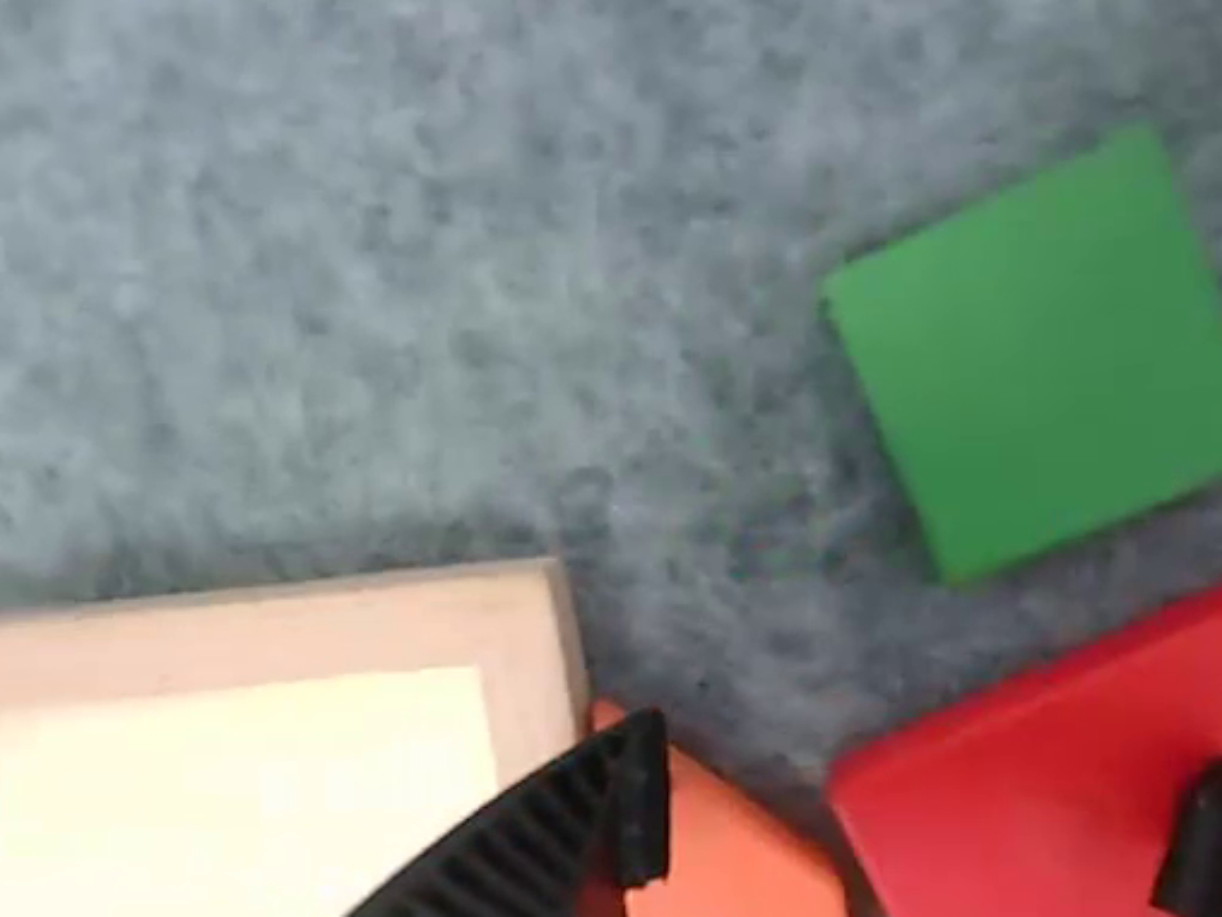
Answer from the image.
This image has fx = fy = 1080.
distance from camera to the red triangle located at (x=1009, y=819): 0.118 meters
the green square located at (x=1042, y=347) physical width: 0.034 meters
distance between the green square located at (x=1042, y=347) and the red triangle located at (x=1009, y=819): 0.050 meters
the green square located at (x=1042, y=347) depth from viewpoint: 0.106 meters
